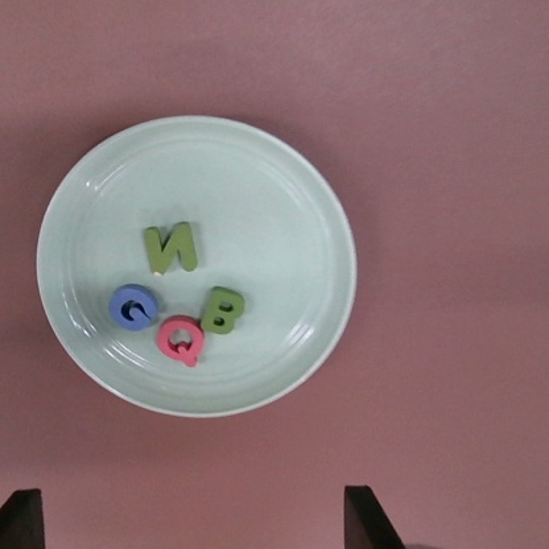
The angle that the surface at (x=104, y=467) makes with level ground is 0°.
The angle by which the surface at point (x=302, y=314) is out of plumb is 68°.
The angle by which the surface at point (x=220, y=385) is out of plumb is 59°.
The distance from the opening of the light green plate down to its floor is 2.2 centimeters.
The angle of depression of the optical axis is 70°.
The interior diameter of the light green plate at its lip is 18.9 centimeters.
